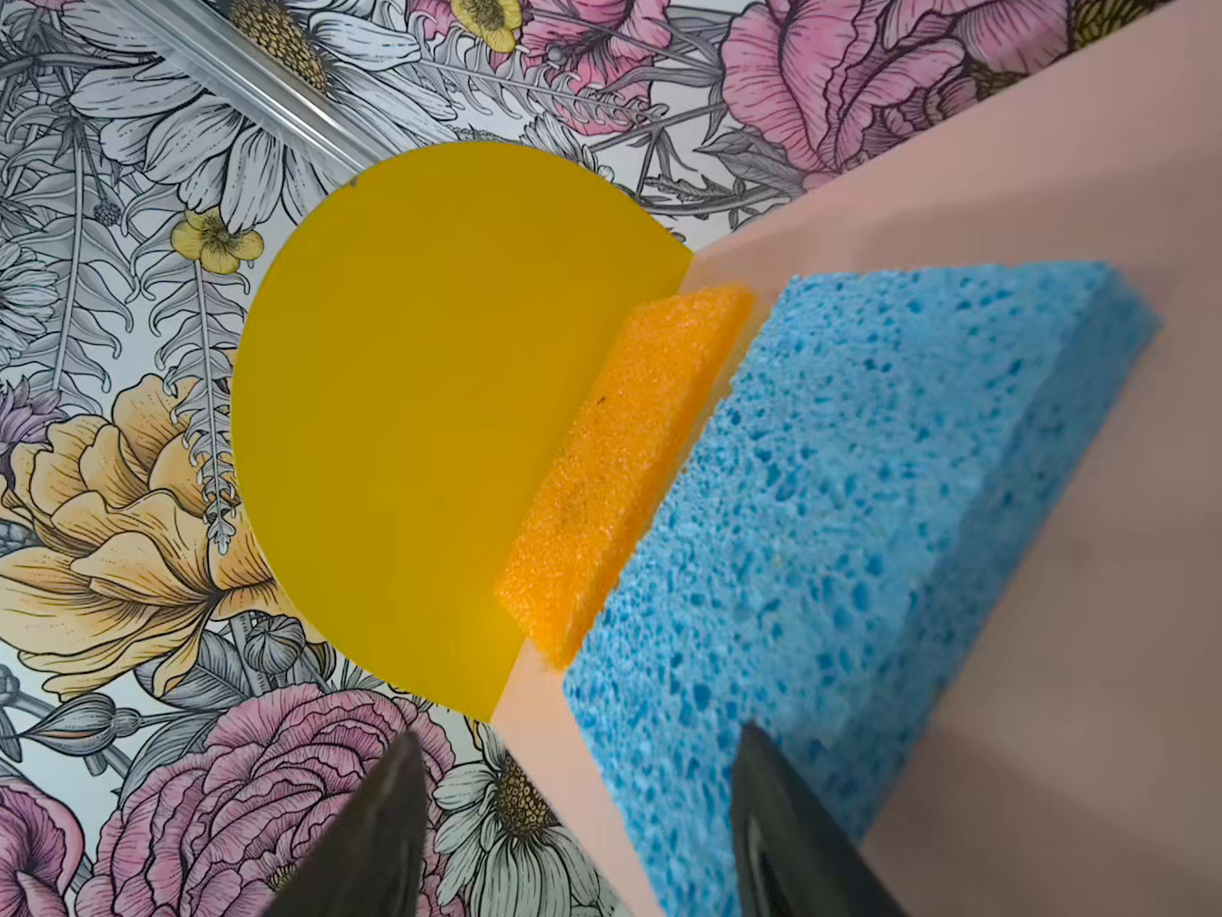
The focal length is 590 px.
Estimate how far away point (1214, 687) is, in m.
0.07
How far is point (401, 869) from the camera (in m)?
0.08
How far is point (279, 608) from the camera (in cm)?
55.6
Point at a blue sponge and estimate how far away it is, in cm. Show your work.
Location: (845, 485)
Opposite edges: (647, 874), (993, 267)
Size in pixels = √((993 − 647)² + (874 − 267)²) = 699 px
Real size ≈ 11.8 cm
Distance = focal length × real size ÷ size in pixels = 590 × 11.8 ÷ 699 = 10.0 cm
